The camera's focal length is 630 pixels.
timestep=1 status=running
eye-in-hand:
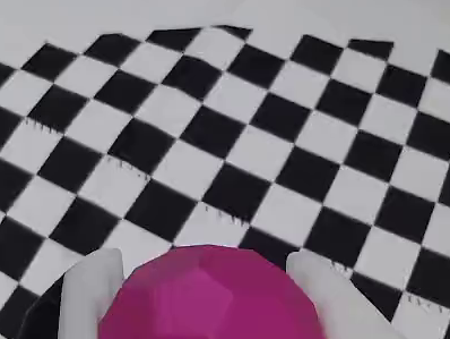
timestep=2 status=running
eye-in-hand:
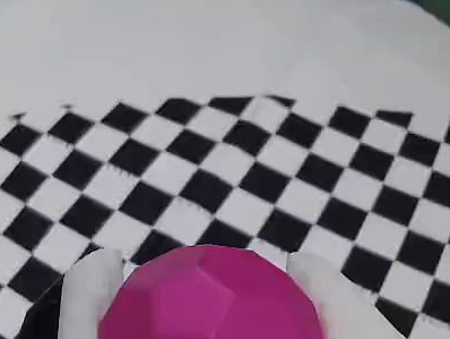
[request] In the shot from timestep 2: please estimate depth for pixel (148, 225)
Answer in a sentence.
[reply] Pixel (148, 225) has a depth from the camera of 0.274 m.
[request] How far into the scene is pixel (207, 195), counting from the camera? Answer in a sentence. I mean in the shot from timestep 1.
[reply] Along the camera's viewing axis, pixel (207, 195) is 0.226 m out.
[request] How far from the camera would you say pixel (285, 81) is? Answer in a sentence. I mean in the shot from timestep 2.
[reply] By my estimate, pixel (285, 81) is 0.340 m from the camera.
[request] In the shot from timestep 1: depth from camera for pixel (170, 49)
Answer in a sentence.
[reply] Measured from the camera, pixel (170, 49) is 0.265 m away.
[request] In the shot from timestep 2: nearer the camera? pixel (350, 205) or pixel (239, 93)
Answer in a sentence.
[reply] Of the two, pixel (350, 205) and pixel (239, 93), the one nearest the camera is pixel (350, 205).
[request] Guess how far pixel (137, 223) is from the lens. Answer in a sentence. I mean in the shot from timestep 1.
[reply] From where the picture was taken, pixel (137, 223) is about 0.218 m away.
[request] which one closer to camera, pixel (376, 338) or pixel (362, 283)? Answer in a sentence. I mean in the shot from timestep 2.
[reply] Between pixel (362, 283) and pixel (376, 338), the nearer to the camera turns out to be pixel (376, 338).
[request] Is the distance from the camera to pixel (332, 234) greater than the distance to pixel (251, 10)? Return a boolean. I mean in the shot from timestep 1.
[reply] False
